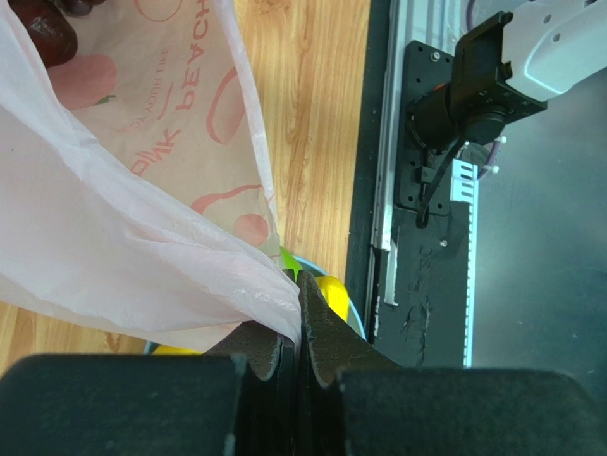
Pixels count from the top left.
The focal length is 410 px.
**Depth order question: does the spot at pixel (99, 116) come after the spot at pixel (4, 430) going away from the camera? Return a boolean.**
True

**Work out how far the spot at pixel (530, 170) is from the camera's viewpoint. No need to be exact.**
~537 mm.

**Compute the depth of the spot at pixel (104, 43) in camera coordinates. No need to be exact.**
~336 mm.

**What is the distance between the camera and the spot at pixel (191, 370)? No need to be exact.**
~33 mm.

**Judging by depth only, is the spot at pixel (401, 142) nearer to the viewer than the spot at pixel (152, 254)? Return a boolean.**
False

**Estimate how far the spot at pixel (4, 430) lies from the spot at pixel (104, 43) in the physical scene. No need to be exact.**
~377 mm.

